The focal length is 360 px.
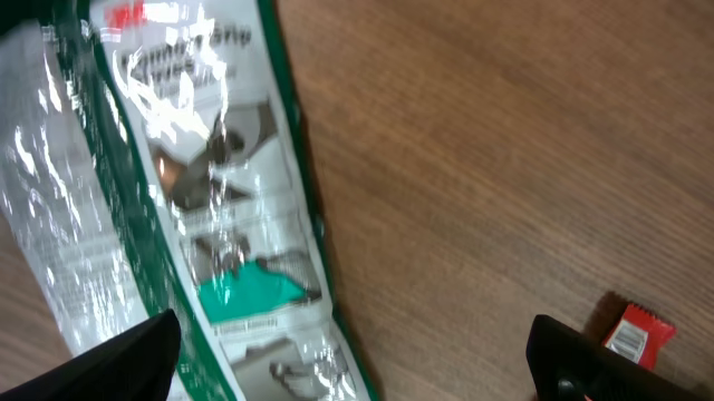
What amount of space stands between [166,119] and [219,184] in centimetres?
3.1

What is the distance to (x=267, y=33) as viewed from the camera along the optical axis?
5.27 inches

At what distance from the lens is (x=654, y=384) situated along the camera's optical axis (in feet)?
0.20

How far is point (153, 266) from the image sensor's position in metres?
0.15

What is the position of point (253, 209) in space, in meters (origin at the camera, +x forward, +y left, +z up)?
(0.143, 0.039, -0.004)

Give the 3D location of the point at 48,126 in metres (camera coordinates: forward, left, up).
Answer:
(0.141, 0.120, 0.029)

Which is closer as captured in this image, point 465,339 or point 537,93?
point 537,93

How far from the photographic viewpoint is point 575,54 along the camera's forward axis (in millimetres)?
142

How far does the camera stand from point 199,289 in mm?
151

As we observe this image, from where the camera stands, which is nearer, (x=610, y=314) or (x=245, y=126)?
(x=245, y=126)

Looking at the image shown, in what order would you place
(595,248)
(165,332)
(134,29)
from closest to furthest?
(165,332)
(134,29)
(595,248)

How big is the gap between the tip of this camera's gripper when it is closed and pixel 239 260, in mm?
70

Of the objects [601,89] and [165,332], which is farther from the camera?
[601,89]

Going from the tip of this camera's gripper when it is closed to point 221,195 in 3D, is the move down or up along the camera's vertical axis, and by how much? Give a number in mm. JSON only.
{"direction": "up", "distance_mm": 36}

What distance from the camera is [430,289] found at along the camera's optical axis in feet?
0.54

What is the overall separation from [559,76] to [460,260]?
3.38 inches

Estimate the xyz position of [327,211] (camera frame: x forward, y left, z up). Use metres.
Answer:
(0.159, 0.011, -0.005)

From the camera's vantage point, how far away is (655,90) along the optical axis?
14.3cm

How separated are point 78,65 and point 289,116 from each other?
82 millimetres

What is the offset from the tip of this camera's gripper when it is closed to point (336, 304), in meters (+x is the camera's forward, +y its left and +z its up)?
(0.071, 0.008, -0.013)

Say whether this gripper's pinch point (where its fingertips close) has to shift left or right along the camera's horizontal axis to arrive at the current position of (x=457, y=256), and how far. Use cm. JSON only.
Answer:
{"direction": "right", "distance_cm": 4.7}

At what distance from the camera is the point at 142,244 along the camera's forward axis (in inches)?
5.87

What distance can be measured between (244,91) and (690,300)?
0.21m

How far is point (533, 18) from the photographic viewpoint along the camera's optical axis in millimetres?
139

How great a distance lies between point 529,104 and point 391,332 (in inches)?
4.62

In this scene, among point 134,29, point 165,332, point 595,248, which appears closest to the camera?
point 165,332
